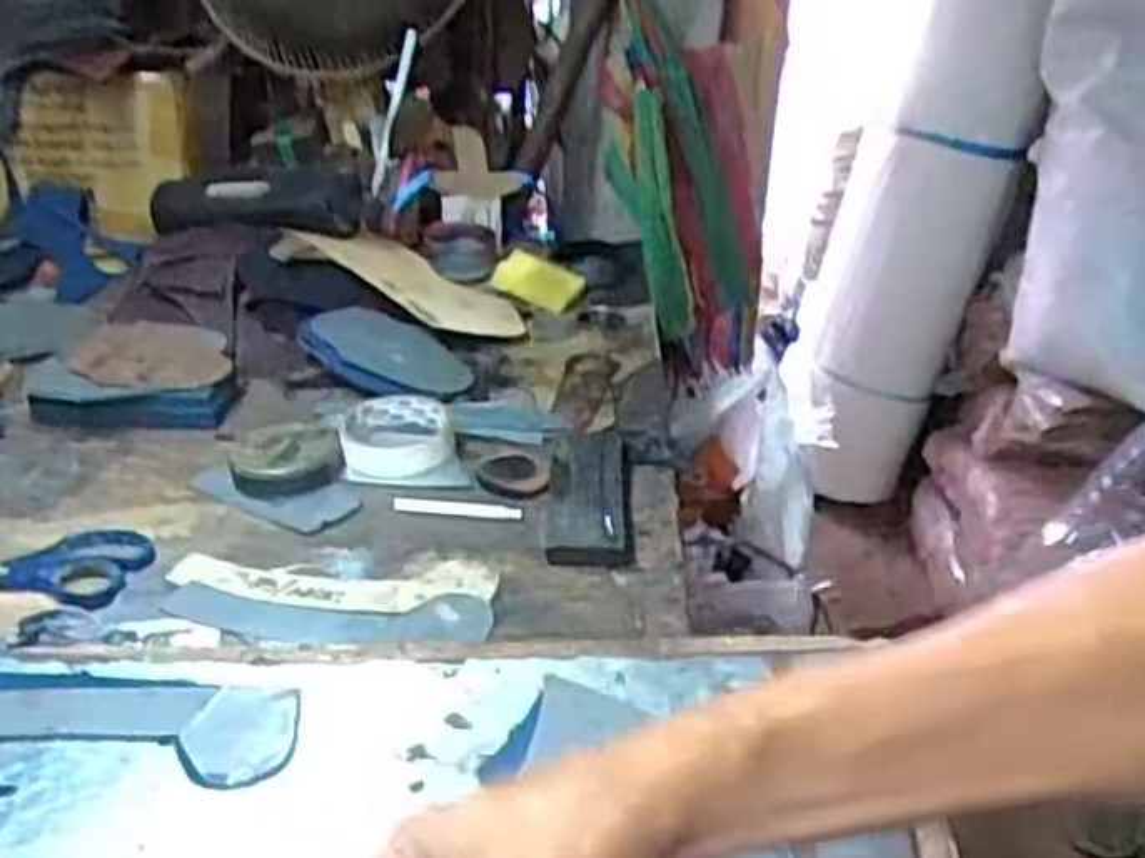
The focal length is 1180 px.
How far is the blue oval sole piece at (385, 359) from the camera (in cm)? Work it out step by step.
Endpoints: (301, 324), (472, 387)
Real size ≈ 16.1 cm
Size in pixels = √((472 - 301)² + (387 - 324)²) = 182 px
Distance = focal length · real size / size in pixels = 1180 · 16.1 / 182 = 104.4 cm
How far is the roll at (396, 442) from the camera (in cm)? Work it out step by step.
Endpoints: (339, 437), (454, 437)
Real size ≈ 8.7 cm
Size in pixels = 454 - 339 = 115 px
Distance = focal length · real size / size in pixels = 1180 · 8.7 / 115 = 89.3 cm
